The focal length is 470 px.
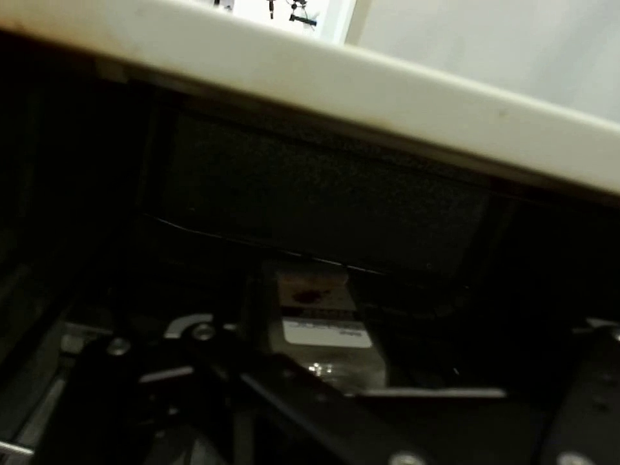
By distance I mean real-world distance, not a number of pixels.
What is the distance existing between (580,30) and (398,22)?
1.643ft

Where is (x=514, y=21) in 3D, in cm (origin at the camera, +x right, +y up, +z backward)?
(55.5, 57.5, -132.4)

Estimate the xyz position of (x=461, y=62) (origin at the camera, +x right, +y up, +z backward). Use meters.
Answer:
(0.430, 0.486, -1.379)

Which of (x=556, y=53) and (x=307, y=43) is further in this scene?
(x=556, y=53)

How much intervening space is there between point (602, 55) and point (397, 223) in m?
1.358

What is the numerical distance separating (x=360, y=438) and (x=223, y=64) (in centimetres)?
7.2

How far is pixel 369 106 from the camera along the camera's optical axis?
0.102 m

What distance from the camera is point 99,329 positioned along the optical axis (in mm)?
231

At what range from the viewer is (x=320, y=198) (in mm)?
354

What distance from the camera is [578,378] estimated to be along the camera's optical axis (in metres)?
0.094

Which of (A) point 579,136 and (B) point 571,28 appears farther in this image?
(B) point 571,28

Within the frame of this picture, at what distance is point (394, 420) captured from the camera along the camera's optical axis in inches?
3.53

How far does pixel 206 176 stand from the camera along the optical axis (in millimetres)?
337

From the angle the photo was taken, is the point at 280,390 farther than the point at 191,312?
No

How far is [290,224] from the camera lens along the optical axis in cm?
35.9

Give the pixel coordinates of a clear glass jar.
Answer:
[330, 336]

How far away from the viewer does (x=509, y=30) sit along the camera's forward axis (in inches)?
52.55

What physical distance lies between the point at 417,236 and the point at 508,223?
6.5 cm
